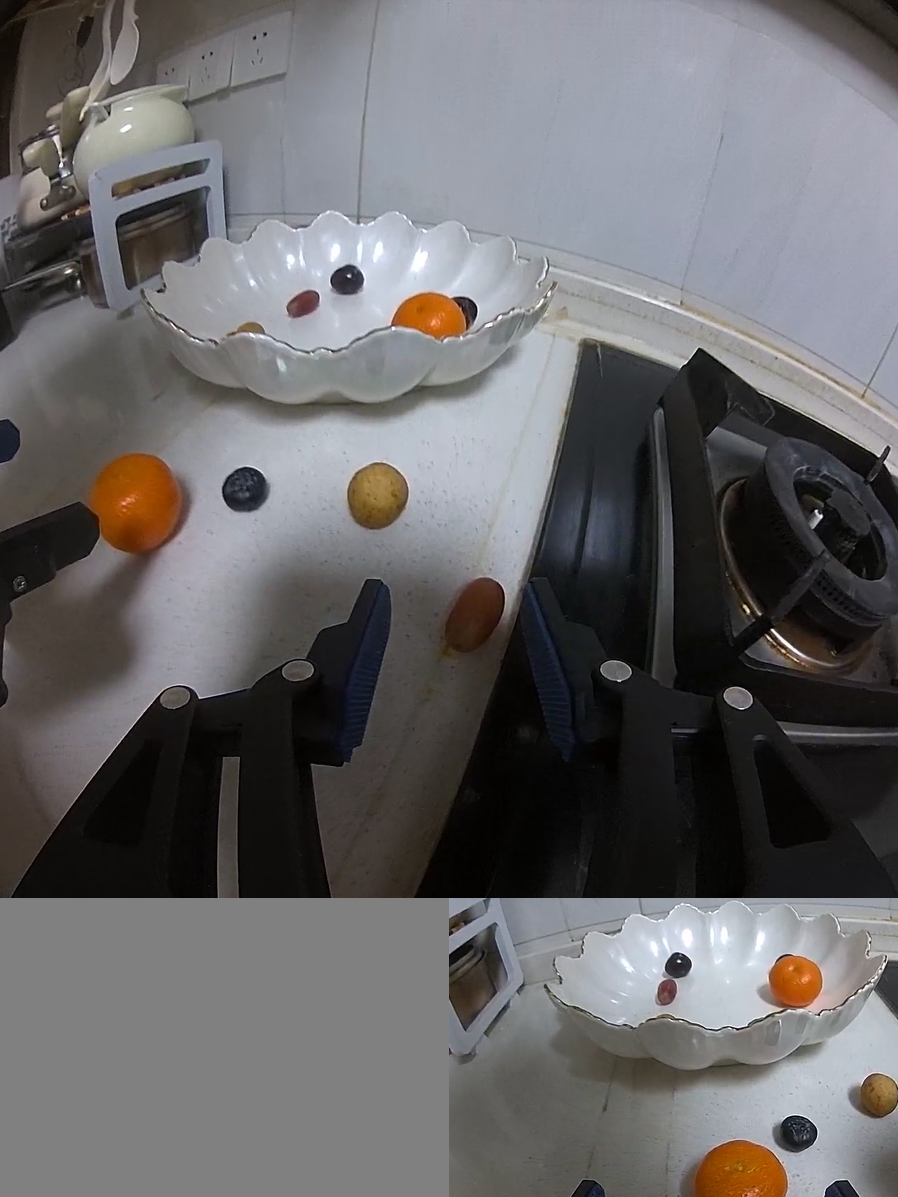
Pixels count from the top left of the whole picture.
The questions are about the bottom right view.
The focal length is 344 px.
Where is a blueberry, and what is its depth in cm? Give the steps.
Location: (798, 1133)
Opposite edges: (787, 1116), (807, 1149)
Size in the image = sqrt((807 - 787)^2 + (1149 - 1116)^2) = 39 px
Actual size ≈ 2.2 cm
Depth = focal length * actual size / size in the image = 344 * 2.2 / 39 = 19.4 cm
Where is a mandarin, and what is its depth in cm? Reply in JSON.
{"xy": [741, 1186], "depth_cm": 14.6}
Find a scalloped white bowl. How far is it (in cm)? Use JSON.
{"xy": [719, 1044], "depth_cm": 19.1}
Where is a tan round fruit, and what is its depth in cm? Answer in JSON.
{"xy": [879, 1095], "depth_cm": 19.8}
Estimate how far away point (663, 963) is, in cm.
35.9
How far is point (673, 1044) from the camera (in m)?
0.190
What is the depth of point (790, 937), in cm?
35.2
